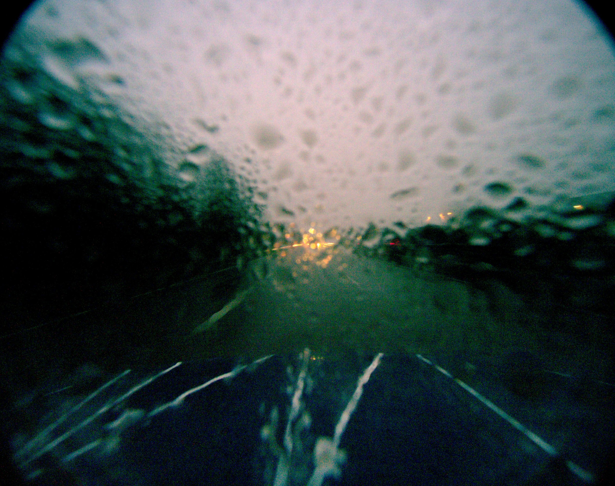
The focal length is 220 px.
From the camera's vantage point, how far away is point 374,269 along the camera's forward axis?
39.3ft

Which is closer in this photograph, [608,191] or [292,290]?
[292,290]

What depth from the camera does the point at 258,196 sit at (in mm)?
34061

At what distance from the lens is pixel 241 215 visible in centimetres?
3449

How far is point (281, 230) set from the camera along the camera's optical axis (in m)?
75.2

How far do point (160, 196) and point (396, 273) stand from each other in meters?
14.7

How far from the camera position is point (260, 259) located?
25.0 metres

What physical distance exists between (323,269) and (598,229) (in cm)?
2266

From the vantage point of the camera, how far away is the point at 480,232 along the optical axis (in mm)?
25958

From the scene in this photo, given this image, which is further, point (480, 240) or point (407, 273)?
point (480, 240)

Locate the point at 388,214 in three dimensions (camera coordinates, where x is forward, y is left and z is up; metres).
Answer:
(3.36, -1.24, 0.48)

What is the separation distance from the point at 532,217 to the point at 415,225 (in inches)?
885

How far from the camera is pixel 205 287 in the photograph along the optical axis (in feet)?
29.4

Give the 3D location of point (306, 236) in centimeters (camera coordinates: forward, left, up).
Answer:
(381, 3, 16)

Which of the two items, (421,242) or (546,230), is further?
(421,242)

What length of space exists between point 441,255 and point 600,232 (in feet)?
49.3

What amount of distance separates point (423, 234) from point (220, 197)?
36.7 m

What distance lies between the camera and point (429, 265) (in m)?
11.6

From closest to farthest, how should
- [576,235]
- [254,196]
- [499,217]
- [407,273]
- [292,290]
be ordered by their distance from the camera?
1. [292,290]
2. [407,273]
3. [576,235]
4. [499,217]
5. [254,196]

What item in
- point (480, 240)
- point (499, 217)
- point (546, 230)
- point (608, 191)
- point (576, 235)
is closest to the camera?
point (576, 235)

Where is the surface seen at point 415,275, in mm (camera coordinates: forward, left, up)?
(9762, -4813, -1339)

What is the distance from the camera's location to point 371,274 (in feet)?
34.6

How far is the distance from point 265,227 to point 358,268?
4241 cm
